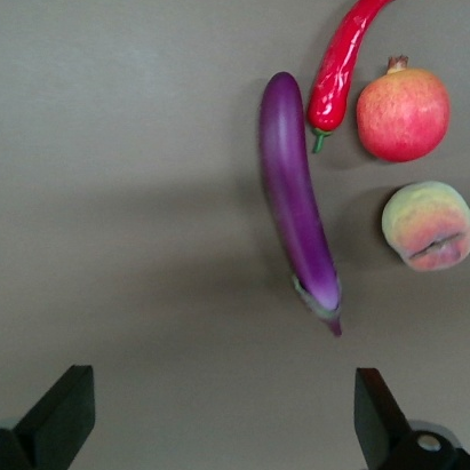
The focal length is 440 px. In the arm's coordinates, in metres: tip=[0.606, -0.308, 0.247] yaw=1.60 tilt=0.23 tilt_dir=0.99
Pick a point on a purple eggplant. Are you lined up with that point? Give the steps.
Purple eggplant: pixel (297, 201)
Spot straight below the gripper: (191, 220)
Error right in the picture ≈ 0.092 m
Error up in the picture ≈ 0.017 m
Picture right, in the arm's axes = (cos(yaw), sin(yaw)) = (cos(1.60), sin(1.60)) = (-0.029, 1.000)
Picture up, in the arm's axes = (-sin(yaw), cos(yaw)) = (-1.000, -0.029)
Move = error right * picture right + error up * picture up = 0.092 * (-0.029, 1.000) + 0.017 * (-1.000, -0.029) = (-0.020, 0.092) m
Target = tip + move = (0.606, -0.308) + (-0.020, 0.092) = (0.586, -0.216) m
Length of the move = sqrt((-0.020)^2 + 0.092^2) = 0.094 m
Lined up (within 0.02 m)? 0.094 >= 0.02, so no
